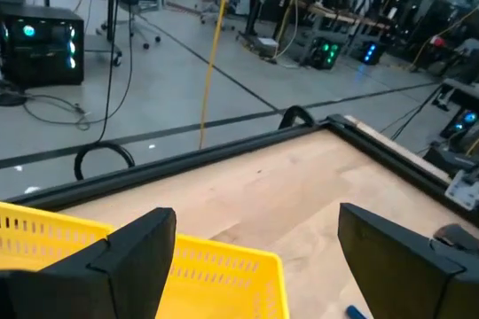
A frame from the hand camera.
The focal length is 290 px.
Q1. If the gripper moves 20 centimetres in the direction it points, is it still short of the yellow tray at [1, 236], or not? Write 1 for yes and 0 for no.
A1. 0

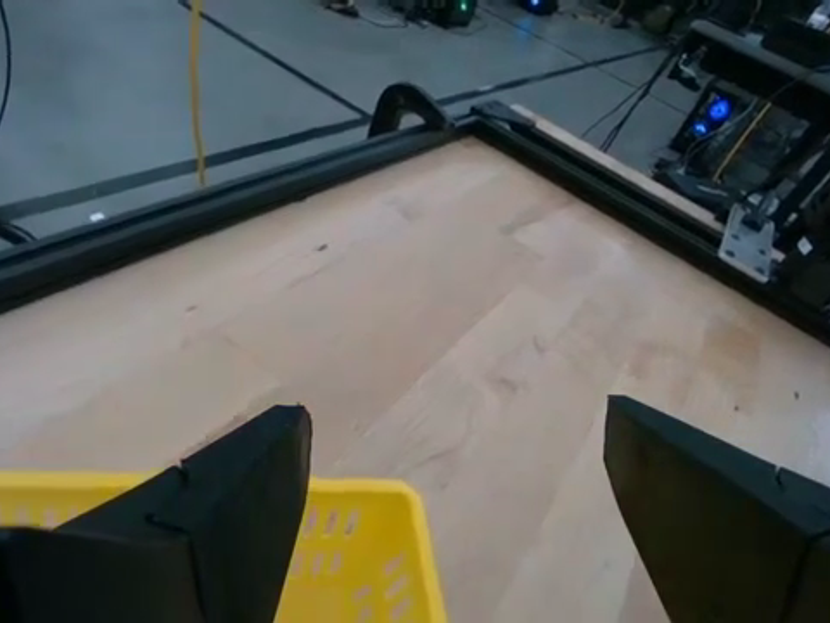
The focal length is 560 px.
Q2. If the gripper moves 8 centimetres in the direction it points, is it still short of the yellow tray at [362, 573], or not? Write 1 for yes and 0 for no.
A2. 0

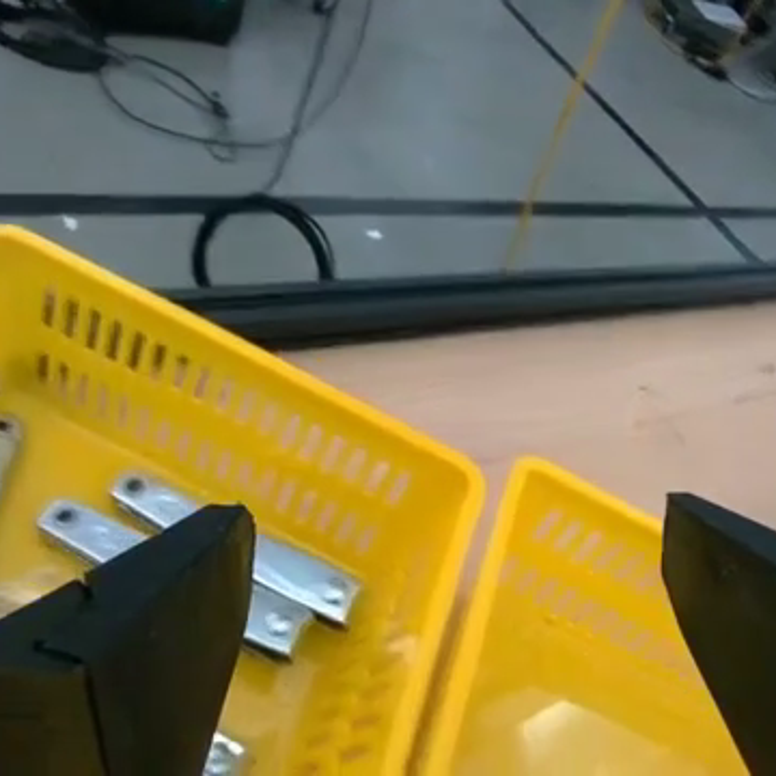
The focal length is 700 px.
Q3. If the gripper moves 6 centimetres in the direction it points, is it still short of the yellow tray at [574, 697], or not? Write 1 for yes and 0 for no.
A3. 1

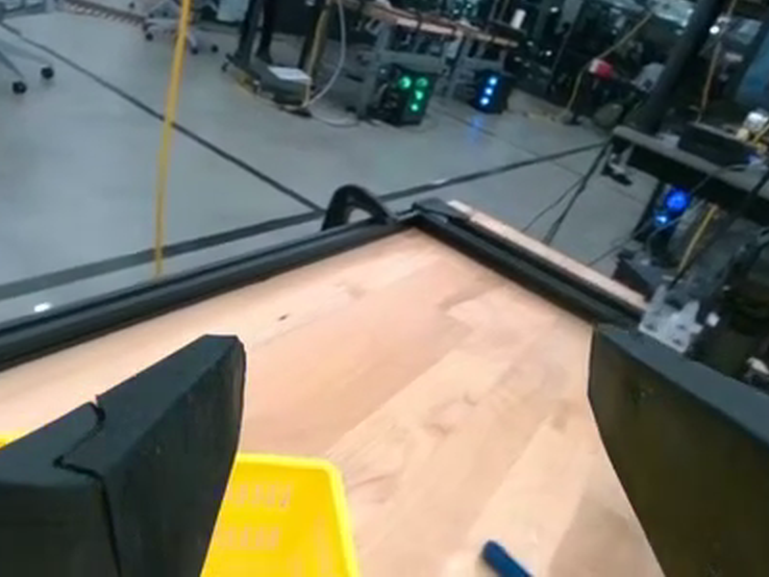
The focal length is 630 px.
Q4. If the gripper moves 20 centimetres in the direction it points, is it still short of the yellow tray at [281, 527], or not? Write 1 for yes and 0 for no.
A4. 0

